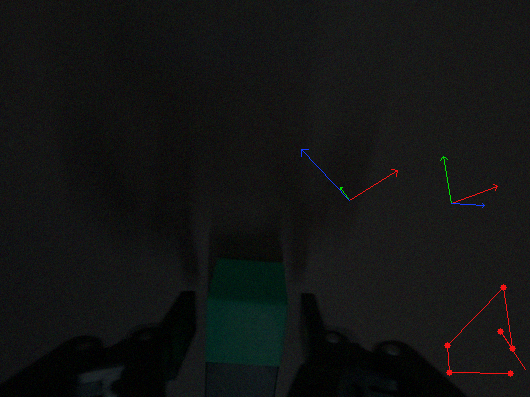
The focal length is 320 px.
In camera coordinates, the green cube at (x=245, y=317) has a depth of 132 millimeters.
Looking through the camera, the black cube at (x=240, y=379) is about 144 millimeters away.
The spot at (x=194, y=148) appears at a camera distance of 150 millimeters.
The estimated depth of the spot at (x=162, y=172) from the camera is 153 millimeters.
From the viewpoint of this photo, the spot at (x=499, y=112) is 148 millimeters away.
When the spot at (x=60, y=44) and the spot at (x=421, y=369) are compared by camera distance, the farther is the spot at (x=60, y=44).
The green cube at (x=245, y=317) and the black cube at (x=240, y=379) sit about 35 millimeters from each other.
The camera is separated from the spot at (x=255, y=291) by 138 millimeters.
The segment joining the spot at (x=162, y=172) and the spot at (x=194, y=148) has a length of 20 millimeters.
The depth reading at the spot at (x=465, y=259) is 173 millimeters.
